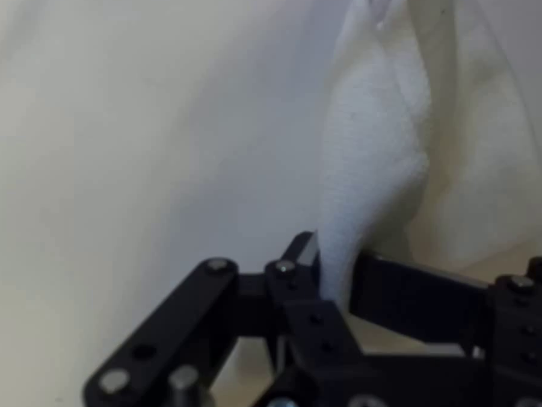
the black linkages at [165, 323] z distance from camera: 10.3 cm
lens-to-pixel [510, 363] distance: 8.8 cm
depth of pixel [331, 9]: 19.5 cm
camera range to pixel [267, 255]: 21.6 cm
depth of pixel [210, 84]: 19.3 cm
pixel [332, 340] distance from viewpoint: 9.3 cm
pixel [511, 356] depth from viewpoint: 9.0 cm
